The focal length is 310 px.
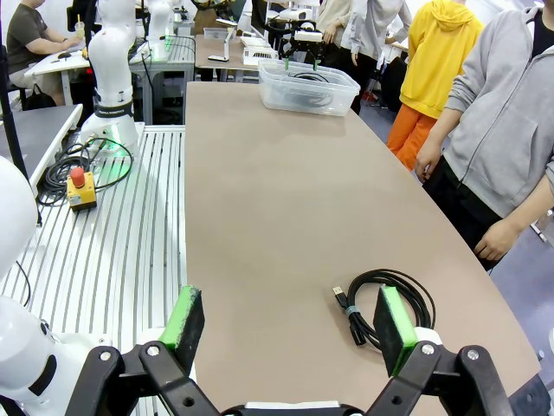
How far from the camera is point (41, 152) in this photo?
0.743 m

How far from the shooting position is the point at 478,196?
0.778 metres

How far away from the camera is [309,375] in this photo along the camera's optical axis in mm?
368

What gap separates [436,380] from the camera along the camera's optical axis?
0.085 meters

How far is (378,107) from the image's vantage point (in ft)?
12.584

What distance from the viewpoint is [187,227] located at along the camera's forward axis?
20.69 inches

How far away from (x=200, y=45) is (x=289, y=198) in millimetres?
2074

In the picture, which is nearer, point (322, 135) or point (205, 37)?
point (322, 135)

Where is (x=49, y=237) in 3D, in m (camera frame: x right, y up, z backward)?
(-0.553, -0.053, -0.616)

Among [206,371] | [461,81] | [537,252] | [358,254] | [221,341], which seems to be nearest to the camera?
[206,371]

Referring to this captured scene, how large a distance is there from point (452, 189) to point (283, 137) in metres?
0.542

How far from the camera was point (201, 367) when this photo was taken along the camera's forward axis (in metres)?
0.352

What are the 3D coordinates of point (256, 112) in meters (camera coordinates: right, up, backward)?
(-0.066, 0.317, -0.930)

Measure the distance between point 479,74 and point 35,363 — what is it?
1.174m

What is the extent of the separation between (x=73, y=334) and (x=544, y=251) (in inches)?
134.69

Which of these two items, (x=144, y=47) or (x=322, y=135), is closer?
(x=322, y=135)

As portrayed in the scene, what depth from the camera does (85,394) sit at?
0.219 ft

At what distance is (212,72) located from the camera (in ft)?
10.099

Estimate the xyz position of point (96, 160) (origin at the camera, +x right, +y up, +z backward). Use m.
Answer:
(-0.565, 0.169, -0.853)

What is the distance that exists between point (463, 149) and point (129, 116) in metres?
1.022

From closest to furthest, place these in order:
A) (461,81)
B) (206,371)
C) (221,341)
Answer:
(206,371) < (221,341) < (461,81)

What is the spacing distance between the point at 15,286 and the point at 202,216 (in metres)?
0.467

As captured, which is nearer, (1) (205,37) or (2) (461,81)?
(2) (461,81)
